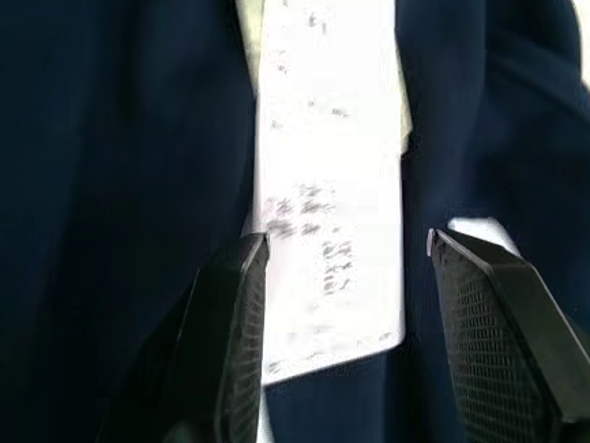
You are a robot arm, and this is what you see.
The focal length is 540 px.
Operator: In this picture, how far from the camera is the paper tag at pixel [335, 173], in mm?
Robot: 134 mm.
Operator: What distance separates point [318, 55] from the camera, in mm?
Robot: 134 mm.
Operator: If I'm looking through this camera, how far away is point [177, 322], in mm?
Robot: 69 mm.
